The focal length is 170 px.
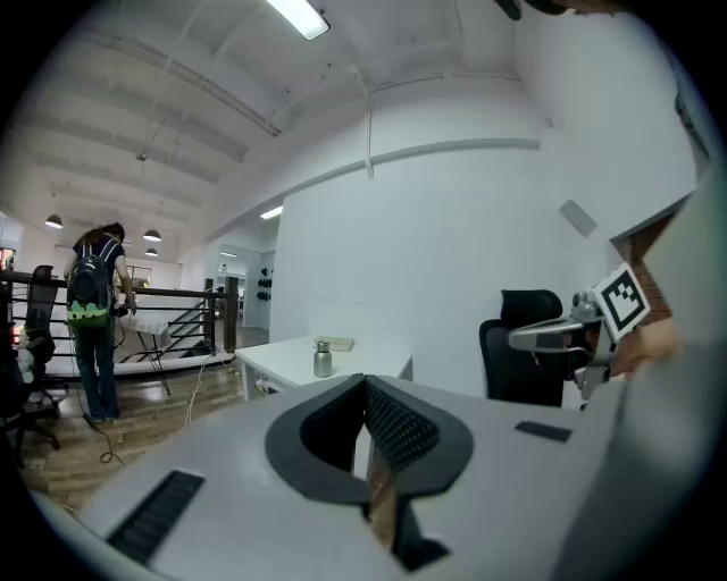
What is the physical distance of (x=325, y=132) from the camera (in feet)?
4.841

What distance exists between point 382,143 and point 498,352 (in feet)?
5.305

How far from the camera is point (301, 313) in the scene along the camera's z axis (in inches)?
55.51

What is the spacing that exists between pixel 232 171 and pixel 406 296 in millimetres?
4317

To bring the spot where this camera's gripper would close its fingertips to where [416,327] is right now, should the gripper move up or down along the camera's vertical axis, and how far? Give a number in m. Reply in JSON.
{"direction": "down", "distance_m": 0.170}

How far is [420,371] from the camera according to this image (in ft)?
3.122

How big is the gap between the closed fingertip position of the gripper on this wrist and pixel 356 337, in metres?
1.090

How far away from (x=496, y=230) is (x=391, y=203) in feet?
2.298

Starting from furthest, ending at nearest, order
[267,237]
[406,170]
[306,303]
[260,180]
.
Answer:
[267,237] → [260,180] → [306,303] → [406,170]

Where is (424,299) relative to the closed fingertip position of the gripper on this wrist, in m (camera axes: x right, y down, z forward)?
(0.356, -0.001, 0.872)

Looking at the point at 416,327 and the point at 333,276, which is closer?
the point at 416,327

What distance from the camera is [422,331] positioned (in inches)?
38.30

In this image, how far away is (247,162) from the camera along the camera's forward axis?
2342 mm

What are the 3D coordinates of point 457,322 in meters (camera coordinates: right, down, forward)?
(0.532, 0.185, 0.888)

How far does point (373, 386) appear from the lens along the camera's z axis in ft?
0.308

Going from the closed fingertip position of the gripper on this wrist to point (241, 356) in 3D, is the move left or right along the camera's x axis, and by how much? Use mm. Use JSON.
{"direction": "left", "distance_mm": 650}

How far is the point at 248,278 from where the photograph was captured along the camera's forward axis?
196.06 inches

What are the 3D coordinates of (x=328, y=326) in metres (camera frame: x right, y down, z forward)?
(-0.257, 0.275, 1.273)

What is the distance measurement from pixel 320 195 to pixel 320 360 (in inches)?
55.25

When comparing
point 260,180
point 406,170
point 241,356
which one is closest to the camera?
point 241,356

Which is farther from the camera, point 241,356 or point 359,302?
point 359,302

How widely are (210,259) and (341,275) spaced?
4.333m

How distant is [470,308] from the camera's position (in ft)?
2.819

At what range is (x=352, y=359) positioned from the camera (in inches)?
34.83

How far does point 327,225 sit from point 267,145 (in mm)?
2269

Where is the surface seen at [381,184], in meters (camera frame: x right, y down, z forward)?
(0.138, -0.797, 1.165)

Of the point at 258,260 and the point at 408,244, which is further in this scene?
the point at 258,260
